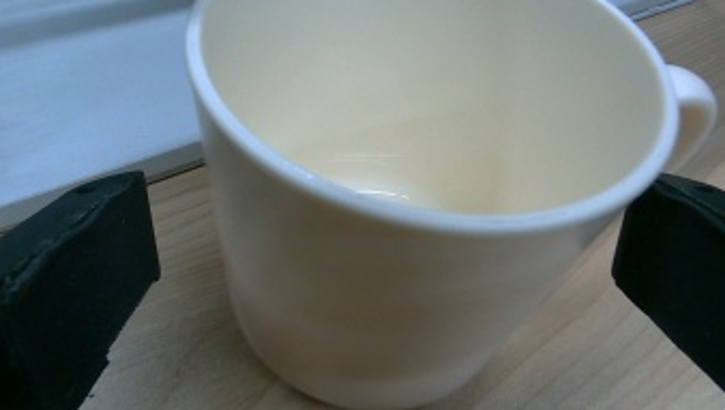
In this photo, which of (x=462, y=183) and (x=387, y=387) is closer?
(x=387, y=387)

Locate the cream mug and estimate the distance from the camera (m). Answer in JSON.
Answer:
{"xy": [412, 174], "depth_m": 0.157}

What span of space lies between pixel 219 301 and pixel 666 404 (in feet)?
0.45

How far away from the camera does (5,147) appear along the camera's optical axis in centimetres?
15.3

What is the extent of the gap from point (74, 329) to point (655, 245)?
0.294ft

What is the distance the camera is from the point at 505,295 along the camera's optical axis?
0.07 metres

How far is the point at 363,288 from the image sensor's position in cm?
7.8

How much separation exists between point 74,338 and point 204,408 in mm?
71

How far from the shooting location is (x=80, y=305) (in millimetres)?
64

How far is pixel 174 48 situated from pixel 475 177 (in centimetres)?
13.7

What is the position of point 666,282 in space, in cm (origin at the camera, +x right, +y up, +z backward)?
(4.9, -1.3, -7.7)

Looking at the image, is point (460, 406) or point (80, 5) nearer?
point (460, 406)

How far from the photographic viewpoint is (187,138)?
0.17m

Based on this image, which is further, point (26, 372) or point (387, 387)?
point (387, 387)

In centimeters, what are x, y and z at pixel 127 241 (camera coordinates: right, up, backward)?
(-3.8, -0.6, -7.5)

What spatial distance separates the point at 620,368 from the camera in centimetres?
14.7

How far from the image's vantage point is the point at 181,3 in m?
0.21

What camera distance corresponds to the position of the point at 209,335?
135mm
